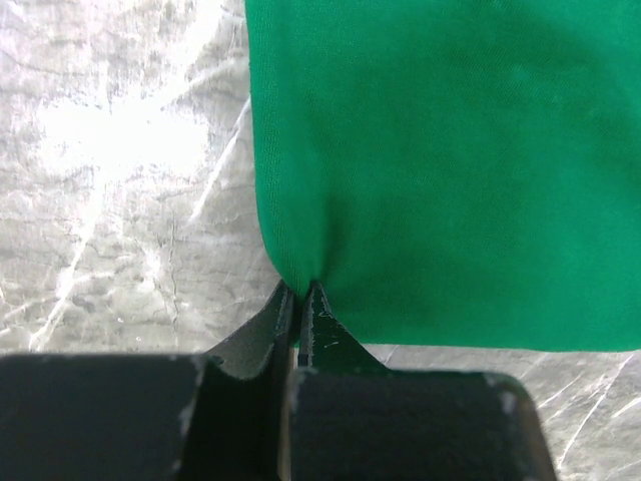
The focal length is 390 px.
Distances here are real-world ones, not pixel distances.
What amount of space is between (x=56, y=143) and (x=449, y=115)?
12.2 cm

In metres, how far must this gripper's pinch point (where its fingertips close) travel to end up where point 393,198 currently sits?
0.05

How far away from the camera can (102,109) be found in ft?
0.38

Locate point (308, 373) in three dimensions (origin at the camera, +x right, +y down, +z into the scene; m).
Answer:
(-0.001, 0.011, 0.033)

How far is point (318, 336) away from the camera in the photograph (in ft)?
0.30

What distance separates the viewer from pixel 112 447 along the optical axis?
29mm

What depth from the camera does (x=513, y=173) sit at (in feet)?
0.44

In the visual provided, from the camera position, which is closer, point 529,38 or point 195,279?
point 529,38

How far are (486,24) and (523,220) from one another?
0.223 feet

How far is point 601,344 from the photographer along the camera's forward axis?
0.18 metres

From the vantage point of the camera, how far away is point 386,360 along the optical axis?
178mm

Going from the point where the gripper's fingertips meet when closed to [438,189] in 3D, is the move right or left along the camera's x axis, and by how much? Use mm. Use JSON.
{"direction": "right", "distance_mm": 47}

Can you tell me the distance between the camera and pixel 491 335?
0.550 feet

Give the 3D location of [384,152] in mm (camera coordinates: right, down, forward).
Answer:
(21, -30, 129)

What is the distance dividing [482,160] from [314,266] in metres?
0.07

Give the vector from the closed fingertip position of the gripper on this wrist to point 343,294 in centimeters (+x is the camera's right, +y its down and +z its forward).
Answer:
(1.5, 0.2, 0.2)

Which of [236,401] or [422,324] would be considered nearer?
[236,401]

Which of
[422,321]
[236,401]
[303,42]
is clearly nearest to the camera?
[236,401]

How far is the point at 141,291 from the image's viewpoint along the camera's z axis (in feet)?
0.48

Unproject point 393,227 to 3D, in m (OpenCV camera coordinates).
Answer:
(0.026, -0.005, 0.140)

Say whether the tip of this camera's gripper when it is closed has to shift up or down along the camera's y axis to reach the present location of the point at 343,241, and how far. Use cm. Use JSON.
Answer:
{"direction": "up", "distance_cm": 1.8}

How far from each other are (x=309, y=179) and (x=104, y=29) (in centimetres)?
7.1

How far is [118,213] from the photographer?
0.13m

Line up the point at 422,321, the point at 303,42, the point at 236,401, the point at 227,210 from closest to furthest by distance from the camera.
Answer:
the point at 236,401, the point at 303,42, the point at 227,210, the point at 422,321

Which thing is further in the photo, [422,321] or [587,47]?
[422,321]

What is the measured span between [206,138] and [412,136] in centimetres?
6.6

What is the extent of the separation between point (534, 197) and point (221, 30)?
0.12 meters
